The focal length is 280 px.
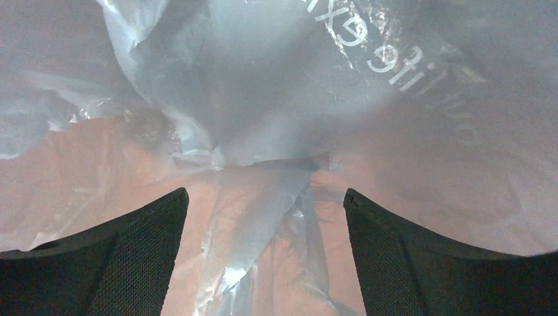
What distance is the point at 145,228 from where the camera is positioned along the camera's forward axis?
0.100 meters

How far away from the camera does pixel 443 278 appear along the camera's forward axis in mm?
60

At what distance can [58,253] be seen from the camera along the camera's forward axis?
62 millimetres

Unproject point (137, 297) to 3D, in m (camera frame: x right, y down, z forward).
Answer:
(-0.047, 0.048, 0.095)

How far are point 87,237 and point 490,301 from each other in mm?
99

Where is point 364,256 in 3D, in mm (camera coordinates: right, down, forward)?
(35, 40, 113)

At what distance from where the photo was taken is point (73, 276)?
6.5 centimetres

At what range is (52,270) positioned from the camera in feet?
0.195

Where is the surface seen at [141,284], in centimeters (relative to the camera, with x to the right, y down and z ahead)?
(-4.7, 4.5, 9.7)

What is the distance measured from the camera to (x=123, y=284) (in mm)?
86

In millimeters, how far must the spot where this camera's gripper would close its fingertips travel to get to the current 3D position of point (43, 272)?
101

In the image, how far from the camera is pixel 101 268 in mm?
75

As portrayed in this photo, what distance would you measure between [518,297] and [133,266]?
9.9cm

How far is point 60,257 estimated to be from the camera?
0.061 metres

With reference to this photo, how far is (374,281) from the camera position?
0.336 ft

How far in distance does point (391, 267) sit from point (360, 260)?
3.3cm

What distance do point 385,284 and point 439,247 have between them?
2.9 centimetres
